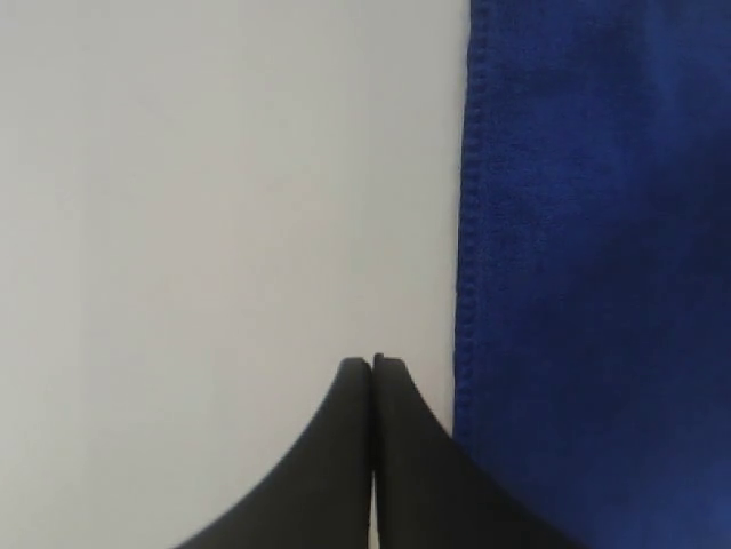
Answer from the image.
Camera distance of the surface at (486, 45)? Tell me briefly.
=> About 0.181 m.
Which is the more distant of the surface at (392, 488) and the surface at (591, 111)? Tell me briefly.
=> My answer is the surface at (591, 111).
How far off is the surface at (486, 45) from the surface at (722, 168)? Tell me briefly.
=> ~0.089 m
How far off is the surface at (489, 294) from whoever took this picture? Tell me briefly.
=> 0.184 m or so.
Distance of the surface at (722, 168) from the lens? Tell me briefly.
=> 0.189 m, roughly.
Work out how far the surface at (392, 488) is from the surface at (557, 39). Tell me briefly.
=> About 0.159 m.
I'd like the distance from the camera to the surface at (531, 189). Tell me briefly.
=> Approximately 0.183 m.
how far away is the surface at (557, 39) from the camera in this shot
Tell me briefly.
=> I'd say 0.182 m.
